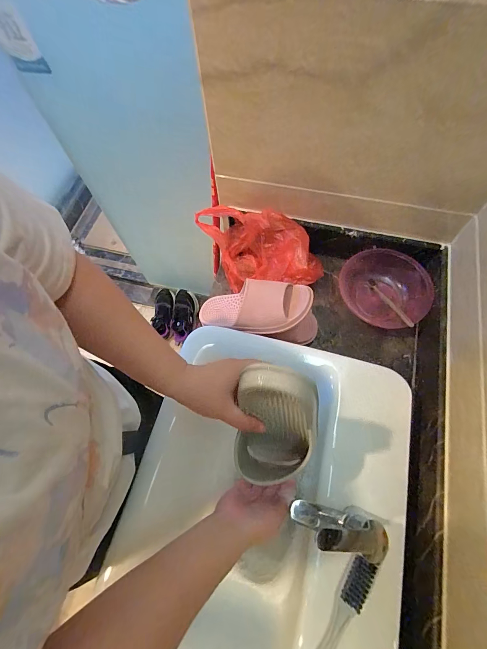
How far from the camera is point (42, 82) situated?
0.655 meters

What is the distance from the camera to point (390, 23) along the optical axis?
14.91 inches

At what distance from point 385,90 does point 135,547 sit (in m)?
0.807

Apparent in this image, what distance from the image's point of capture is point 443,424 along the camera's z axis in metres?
0.525

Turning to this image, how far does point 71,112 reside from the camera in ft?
2.394

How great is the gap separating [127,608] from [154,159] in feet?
3.124

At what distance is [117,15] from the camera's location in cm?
44.5

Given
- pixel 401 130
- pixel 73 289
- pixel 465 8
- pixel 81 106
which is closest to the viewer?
pixel 73 289

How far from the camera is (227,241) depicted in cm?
73.8

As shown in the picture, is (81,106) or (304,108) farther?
(81,106)

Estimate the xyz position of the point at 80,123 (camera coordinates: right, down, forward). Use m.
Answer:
(-0.408, -0.503, 0.756)

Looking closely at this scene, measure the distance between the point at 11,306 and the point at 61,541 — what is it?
161mm

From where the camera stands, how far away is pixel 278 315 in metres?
0.586

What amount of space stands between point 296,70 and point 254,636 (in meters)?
0.873

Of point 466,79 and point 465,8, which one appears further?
point 466,79

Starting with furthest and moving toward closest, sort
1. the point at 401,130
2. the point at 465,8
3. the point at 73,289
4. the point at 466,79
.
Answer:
the point at 401,130 → the point at 466,79 → the point at 465,8 → the point at 73,289

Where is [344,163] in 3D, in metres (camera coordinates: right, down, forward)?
(0.193, -0.309, 0.578)

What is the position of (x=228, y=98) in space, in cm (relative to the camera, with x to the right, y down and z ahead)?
(-2.5, -38.5, 51.5)

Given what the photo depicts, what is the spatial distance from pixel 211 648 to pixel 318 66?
34.99 inches

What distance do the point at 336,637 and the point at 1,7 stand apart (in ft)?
3.651

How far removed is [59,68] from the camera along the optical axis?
60.9 centimetres

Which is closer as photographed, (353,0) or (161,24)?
(353,0)

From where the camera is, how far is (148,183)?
1.041 meters
